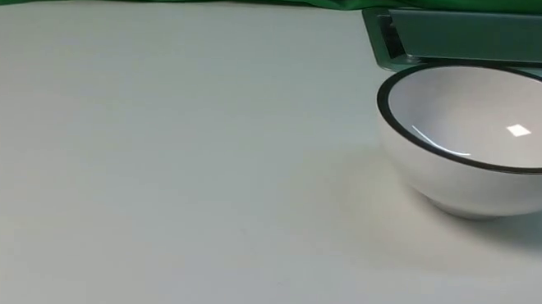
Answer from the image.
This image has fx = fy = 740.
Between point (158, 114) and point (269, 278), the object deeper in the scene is point (158, 114).
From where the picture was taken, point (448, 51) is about 58 centimetres away.
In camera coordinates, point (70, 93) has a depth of 49 centimetres.
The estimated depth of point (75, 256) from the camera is 36 centimetres.
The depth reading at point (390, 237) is 38 centimetres.
